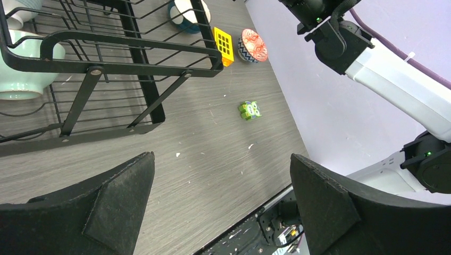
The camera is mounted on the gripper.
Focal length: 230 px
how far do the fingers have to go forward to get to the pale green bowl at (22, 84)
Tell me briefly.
Around 139 mm to go.
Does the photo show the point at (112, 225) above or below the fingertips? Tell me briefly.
The point at (112, 225) appears below the fingertips in the photo.
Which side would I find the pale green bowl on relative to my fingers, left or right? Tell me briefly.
Hmm, left.
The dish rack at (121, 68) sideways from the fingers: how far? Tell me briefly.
Something like 89 mm to the left.
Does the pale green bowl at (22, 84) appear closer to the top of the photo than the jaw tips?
Yes.
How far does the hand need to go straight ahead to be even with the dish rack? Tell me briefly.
88 mm from the fingertips.
